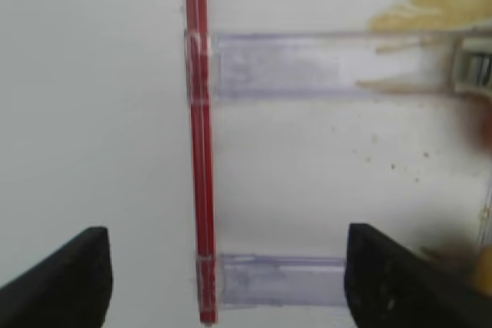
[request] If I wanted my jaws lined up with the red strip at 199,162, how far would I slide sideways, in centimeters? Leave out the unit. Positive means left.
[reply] +1.5
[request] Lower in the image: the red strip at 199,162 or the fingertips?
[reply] the fingertips
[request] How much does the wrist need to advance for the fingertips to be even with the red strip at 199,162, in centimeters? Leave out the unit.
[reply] 11.6
